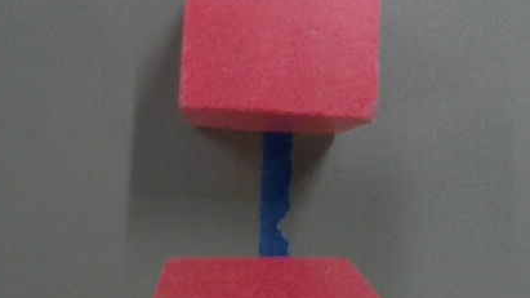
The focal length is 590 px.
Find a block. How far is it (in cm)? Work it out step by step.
Location: (281, 23)
Opposite edges: (184, 23), (379, 33)
Size in pixels = sqrt((379 - 184)^2 + (33 - 23)^2) = 195 px
True size ≈ 4.9 cm
Distance = focal length * true size / size in pixels = 590 * 4.9 / 195 = 14.8 cm
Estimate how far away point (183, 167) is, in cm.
19.7
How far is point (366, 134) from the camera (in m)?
0.20
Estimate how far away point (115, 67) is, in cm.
20.1
